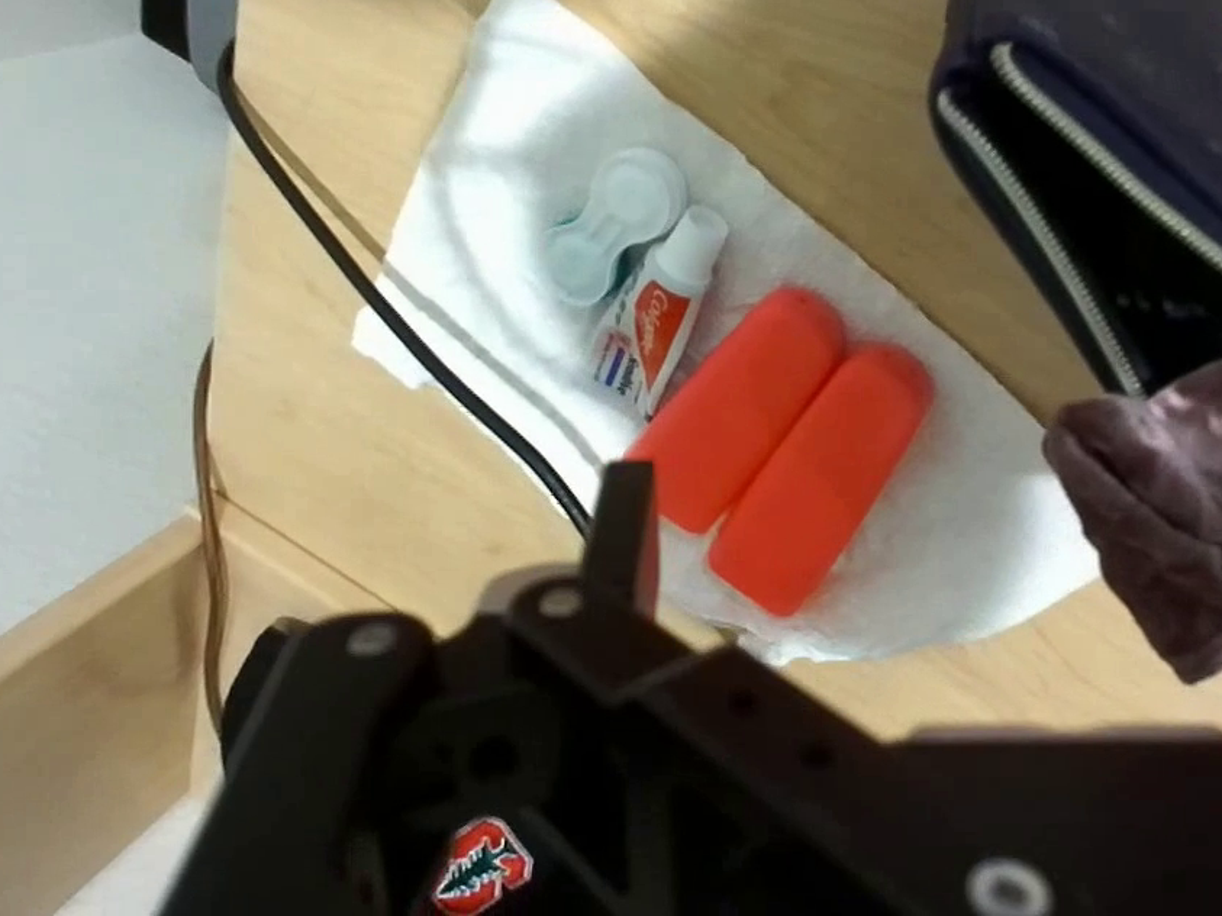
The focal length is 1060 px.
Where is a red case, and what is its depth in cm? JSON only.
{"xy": [818, 481], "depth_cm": 36.8}
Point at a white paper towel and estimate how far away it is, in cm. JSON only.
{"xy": [977, 568], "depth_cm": 37.4}
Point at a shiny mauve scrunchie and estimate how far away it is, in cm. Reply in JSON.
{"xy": [1180, 512], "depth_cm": 17.8}
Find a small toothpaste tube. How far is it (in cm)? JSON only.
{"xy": [651, 329], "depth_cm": 37.0}
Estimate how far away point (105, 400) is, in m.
0.963
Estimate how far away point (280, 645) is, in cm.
52.0
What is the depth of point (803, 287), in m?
0.356
